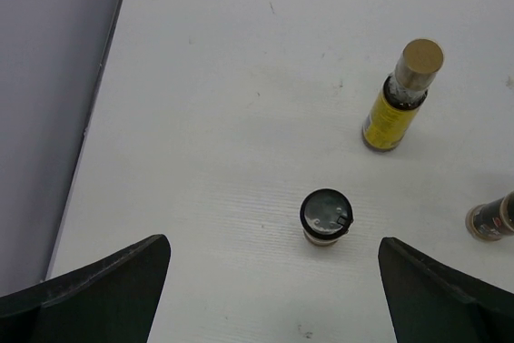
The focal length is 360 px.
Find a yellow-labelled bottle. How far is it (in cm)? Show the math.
Location: (400, 99)
Edges: (383, 85), (420, 104)
Size in pixels = √((420 - 383)² + (104 - 85)²) = 42 px
Real size ≈ 3.3 cm
Depth = focal length × real size / size in pixels = 360 × 3.3 / 42 = 28.3 cm
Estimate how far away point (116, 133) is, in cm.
41.0
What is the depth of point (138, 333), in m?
0.120
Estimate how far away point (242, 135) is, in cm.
40.0
